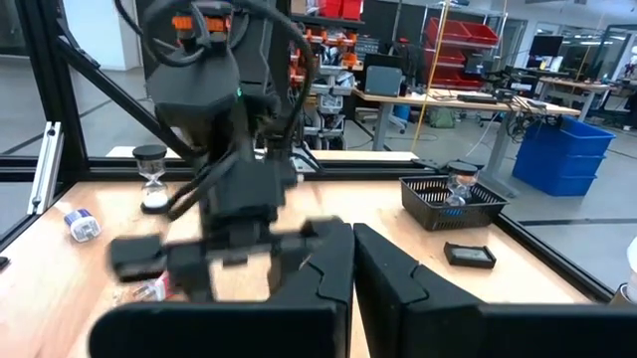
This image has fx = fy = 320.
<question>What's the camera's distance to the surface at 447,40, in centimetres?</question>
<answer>469.8 cm</answer>
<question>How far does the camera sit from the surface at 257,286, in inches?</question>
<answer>15.0 in</answer>
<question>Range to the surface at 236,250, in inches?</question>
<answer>9.5 in</answer>
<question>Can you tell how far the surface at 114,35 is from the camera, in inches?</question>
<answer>185.7 in</answer>
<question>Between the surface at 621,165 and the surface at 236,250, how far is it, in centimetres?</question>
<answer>524.0 cm</answer>
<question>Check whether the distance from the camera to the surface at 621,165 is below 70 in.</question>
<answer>No</answer>
